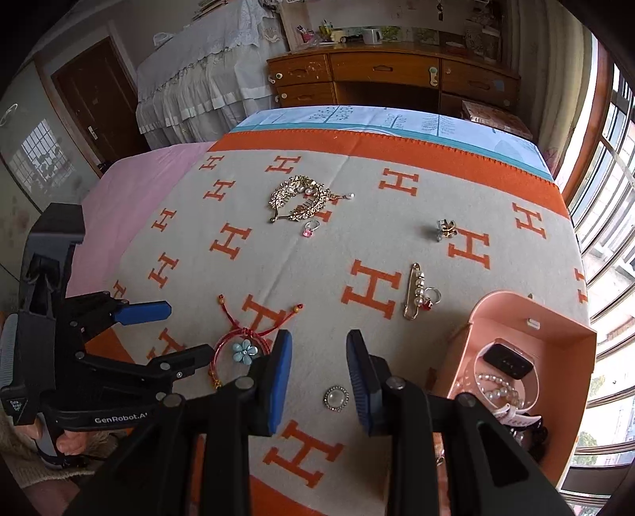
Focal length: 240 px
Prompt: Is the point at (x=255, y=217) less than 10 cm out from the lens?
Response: no

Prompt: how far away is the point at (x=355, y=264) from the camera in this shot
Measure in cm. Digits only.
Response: 22.2

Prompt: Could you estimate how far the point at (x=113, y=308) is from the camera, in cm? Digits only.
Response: 15.1

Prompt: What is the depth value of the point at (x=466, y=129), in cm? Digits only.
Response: 32.4

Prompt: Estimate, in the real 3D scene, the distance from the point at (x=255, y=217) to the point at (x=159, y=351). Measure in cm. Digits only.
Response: 19.5

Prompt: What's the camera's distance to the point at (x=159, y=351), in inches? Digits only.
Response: 8.5

